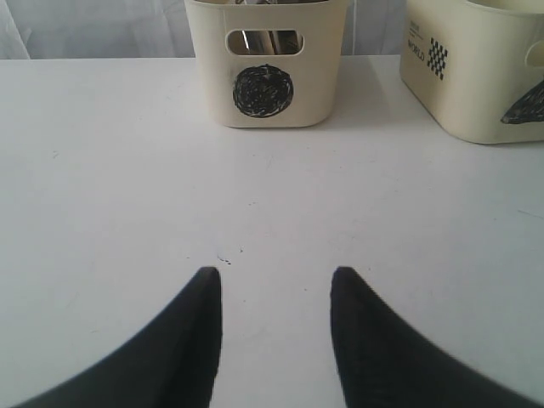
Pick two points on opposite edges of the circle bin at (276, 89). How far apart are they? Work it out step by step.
Real size ≈ 15.5 cm
Edge pixels: (197, 63), (338, 63)
Apparent size = 338 - 197 = 141 px
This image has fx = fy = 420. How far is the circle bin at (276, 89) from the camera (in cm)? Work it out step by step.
Depth = focal length · real size / apparent size = 420 · 15.5 / 141 = 46.2 cm
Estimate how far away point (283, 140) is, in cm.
48.2
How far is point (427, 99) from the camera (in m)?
0.520
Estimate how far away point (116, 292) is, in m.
0.309
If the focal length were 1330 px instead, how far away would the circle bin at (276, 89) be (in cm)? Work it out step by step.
Depth = focal length · real size / apparent size = 1330 · 15.5 / 141 = 146.2 cm
